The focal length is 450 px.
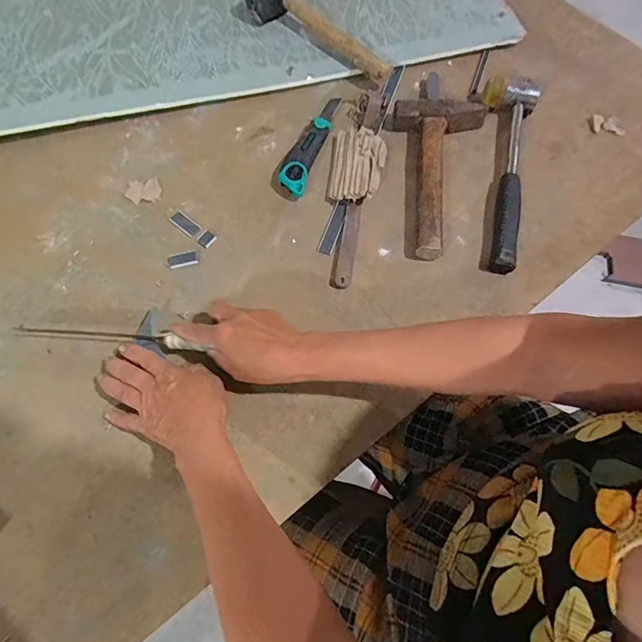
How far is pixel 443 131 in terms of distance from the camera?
1.989 feet

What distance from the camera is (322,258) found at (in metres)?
0.558

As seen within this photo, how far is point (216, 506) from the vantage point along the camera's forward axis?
353 millimetres

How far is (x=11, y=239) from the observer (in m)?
0.575

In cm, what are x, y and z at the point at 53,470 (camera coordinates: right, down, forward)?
(-27.6, 15.4, 46.3)

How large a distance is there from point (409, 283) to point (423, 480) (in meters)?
0.225

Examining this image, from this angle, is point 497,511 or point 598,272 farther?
point 598,272

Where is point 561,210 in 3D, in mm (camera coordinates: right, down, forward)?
(308, -141, 582)

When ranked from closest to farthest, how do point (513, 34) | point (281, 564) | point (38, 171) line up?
point (281, 564) → point (38, 171) → point (513, 34)

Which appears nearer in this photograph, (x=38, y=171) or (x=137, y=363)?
(x=137, y=363)

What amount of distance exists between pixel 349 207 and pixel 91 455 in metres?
0.411

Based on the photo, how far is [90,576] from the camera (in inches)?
16.65

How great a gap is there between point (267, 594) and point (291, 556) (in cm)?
3.9

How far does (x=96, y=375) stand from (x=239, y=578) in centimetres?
29.6

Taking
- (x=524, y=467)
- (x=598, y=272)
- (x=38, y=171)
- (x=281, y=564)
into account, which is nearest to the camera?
(x=281, y=564)

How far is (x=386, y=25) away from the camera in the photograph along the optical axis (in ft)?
2.275

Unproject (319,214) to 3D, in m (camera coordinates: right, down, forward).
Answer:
(-0.002, -0.137, 0.586)

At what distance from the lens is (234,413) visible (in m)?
0.477

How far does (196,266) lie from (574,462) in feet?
1.458

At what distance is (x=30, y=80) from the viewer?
633 millimetres

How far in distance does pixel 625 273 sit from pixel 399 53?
881mm

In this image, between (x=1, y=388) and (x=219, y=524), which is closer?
(x=219, y=524)

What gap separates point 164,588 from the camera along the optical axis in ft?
1.376
